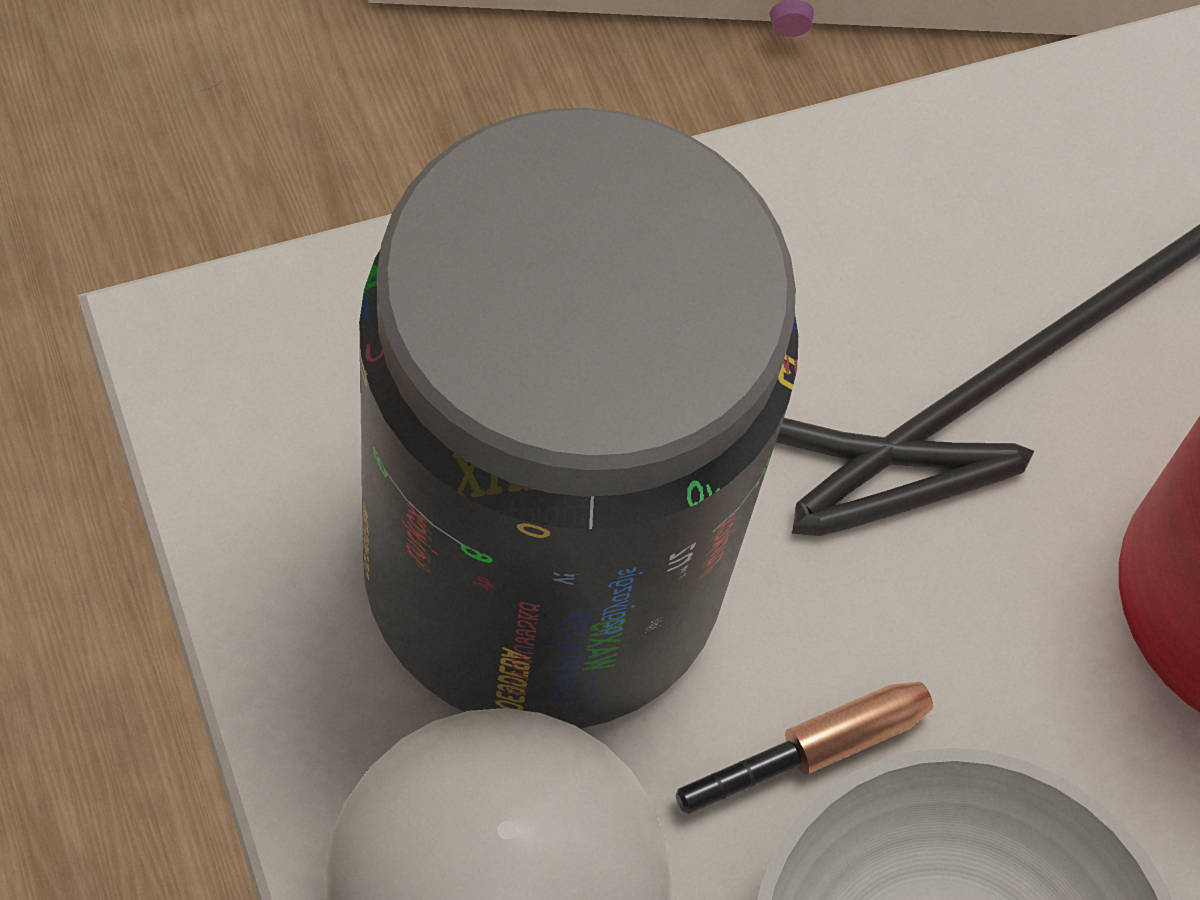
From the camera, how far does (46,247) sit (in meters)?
1.39

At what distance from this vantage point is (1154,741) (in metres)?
0.55

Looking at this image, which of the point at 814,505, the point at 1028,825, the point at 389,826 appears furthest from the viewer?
the point at 814,505

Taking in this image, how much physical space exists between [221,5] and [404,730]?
3.363 ft

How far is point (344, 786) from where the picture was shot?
53.0 cm

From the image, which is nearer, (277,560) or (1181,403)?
(277,560)

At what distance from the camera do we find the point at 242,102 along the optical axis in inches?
57.12

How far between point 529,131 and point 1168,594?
0.19 metres

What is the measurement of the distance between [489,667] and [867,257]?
16.7 cm

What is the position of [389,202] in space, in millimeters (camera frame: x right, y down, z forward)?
(-128, -150, 1427)

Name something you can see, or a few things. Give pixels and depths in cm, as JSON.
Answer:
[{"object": "plug", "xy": [817, 742], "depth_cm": 53.2}]

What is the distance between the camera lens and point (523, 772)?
0.46 metres

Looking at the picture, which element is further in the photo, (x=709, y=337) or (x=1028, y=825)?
(x=1028, y=825)

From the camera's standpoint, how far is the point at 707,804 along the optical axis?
20.78 inches

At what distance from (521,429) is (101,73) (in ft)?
3.60

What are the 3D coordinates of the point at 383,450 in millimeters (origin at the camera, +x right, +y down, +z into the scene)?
(-42, 0, 455)

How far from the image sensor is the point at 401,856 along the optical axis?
0.46 metres

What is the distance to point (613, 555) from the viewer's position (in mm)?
448
